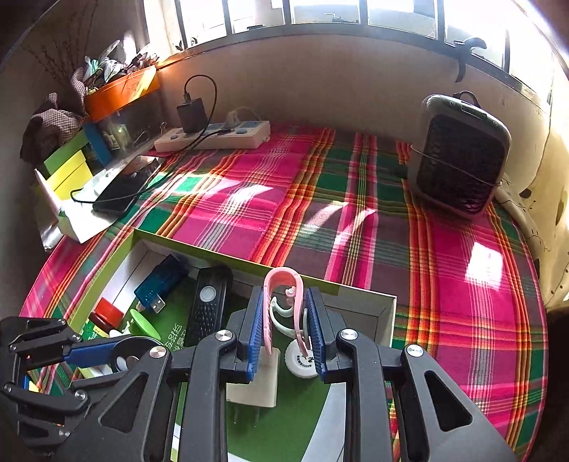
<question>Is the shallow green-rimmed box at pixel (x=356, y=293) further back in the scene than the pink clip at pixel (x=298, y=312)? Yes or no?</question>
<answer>yes</answer>
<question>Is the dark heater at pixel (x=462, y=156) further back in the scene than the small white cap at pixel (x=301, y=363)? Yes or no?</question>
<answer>yes</answer>
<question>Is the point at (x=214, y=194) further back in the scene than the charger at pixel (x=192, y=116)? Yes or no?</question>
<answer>no</answer>
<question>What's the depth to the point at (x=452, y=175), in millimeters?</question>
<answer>177</answer>
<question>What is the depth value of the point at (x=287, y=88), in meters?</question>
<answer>0.358</answer>
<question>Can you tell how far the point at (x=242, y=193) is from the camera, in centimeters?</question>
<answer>25.6</answer>
